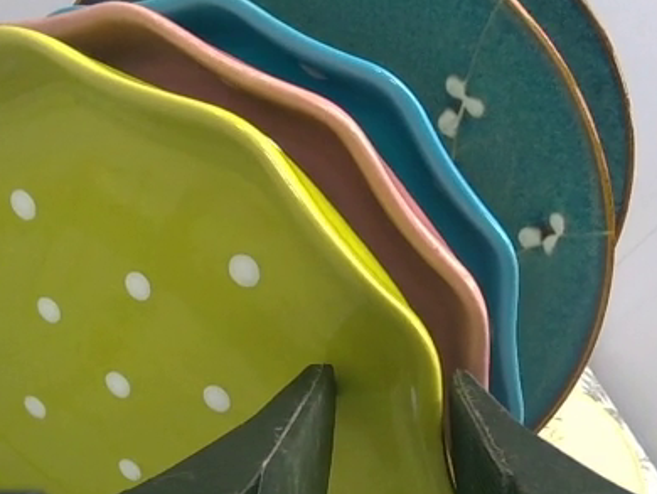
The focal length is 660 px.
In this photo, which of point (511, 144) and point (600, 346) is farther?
point (600, 346)

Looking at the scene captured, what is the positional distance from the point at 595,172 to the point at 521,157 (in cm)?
2.5

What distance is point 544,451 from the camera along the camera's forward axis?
9.0cm

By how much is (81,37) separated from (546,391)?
168 mm

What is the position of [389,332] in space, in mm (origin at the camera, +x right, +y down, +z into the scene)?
(12, 17, 131)

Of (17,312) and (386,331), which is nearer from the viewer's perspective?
(386,331)

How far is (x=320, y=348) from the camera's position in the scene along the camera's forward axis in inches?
5.67

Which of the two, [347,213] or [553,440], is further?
[553,440]

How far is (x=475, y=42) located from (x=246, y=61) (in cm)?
7.0

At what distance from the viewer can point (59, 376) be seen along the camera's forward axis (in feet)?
0.587

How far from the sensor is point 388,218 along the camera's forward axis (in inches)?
5.55

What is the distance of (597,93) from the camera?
0.258 metres

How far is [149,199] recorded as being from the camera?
0.149 meters

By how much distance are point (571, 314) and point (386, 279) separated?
10.0 centimetres

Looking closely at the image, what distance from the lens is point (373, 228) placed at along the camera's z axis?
14.3 cm

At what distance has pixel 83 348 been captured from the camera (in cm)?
17.3

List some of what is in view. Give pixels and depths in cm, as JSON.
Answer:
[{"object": "light blue plate", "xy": [448, 201], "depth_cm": 16.4}, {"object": "pink plate", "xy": [403, 235], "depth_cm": 14.1}, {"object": "yellow-green dotted plate", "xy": [122, 277], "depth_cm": 16.2}, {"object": "dark teal plate", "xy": [373, 24], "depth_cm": 20.8}]

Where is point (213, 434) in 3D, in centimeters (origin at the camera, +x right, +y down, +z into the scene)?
(-2.9, 4.7, 16.7)
